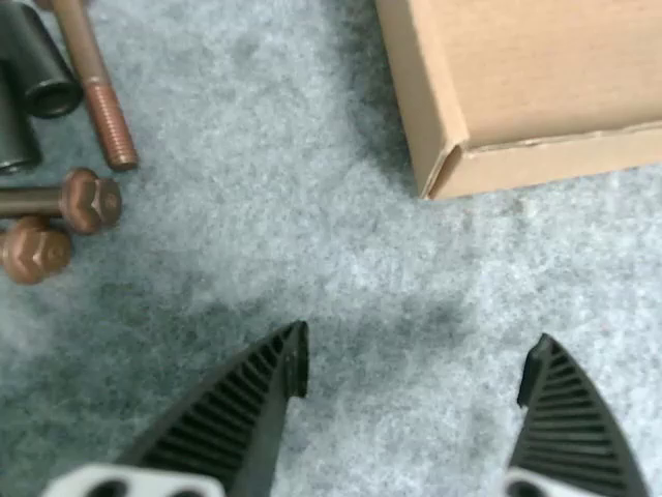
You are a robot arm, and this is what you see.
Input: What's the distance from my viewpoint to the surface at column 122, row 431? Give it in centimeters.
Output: 14.0 centimeters
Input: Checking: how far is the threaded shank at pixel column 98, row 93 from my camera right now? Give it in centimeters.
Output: 15.0 centimeters
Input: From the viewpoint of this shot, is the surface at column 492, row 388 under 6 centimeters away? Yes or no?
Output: no
